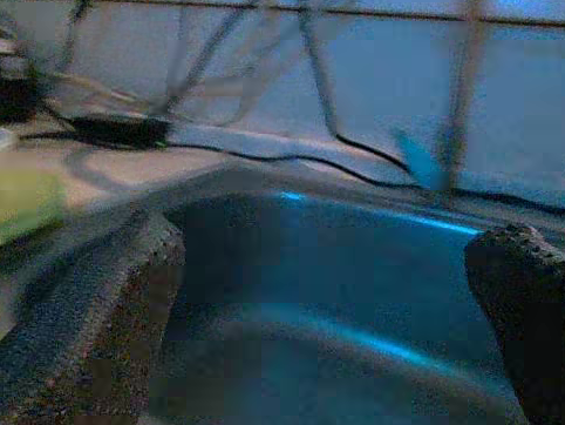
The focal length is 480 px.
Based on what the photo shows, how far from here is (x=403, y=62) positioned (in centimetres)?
52.1

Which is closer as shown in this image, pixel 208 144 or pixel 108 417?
pixel 108 417

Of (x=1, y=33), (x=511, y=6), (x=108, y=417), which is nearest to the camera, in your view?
(x=108, y=417)

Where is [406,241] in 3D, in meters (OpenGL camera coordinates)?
(0.127, -0.030, -0.485)

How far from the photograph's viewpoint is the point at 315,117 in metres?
0.596

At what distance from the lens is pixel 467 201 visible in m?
0.515

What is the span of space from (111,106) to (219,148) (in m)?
0.205

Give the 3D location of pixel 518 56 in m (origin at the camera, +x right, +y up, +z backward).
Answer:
(0.240, 0.158, -0.467)

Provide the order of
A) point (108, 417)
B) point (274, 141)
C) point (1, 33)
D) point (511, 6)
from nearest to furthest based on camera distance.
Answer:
point (108, 417), point (511, 6), point (274, 141), point (1, 33)

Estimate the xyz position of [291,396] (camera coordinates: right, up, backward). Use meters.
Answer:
(0.008, -0.183, -0.472)

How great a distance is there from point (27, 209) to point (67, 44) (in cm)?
47.9

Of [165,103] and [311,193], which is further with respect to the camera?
[165,103]

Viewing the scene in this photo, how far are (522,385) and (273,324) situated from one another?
47.8 cm

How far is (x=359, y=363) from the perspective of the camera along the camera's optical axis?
0.511 meters

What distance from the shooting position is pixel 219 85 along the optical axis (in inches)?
25.08

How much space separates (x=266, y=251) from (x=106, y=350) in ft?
1.561

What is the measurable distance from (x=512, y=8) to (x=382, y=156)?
0.196 meters

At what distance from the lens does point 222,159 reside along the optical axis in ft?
2.034

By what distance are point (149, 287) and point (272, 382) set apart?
439mm

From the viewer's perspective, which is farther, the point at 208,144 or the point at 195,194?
the point at 208,144

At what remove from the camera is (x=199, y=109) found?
0.669m

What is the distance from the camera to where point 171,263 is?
3.62 inches

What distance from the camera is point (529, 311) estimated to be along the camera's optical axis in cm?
8.1
